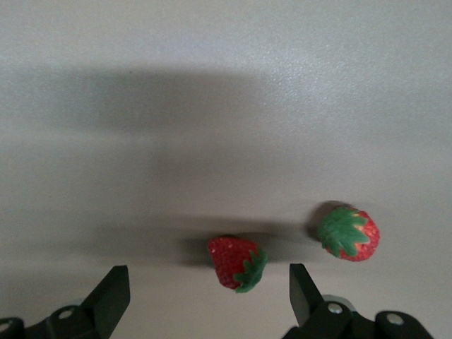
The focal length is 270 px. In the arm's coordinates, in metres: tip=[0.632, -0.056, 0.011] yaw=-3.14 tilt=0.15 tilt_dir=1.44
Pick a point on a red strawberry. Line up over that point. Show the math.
Red strawberry: pixel (239, 260)
Where the gripper would land: (210, 266)
Gap right in the image ≈ 0.018 m
Gap up in the image ≈ 0.010 m
Image right, in the arm's axes = (cos(yaw), sin(yaw)) = (cos(-3.14), sin(-3.14)) = (-1.000, -0.002)
Image up, in the arm's axes = (-sin(yaw), cos(yaw)) = (0.002, -1.000)
Move = gap right × image right + gap up × image up = 0.018 × (-1.000, -0.002) + 0.010 × (0.002, -1.000) = (-0.018, -0.010) m
Target = tip + move = (0.632, -0.056) + (-0.018, -0.010) = (0.614, -0.066) m
Length of the move = √((-0.018)² + (-0.010)²) = 0.021 m
Already lined up (within 0.02 m)? 0.021 ≥ 0.02, so no
